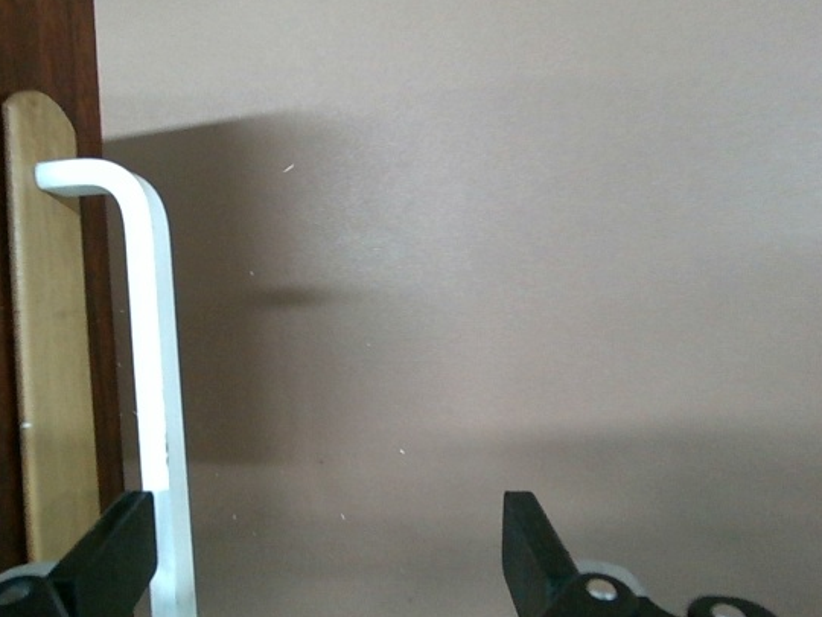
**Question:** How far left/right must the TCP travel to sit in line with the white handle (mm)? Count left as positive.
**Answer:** 66

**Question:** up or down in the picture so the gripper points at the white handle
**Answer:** up

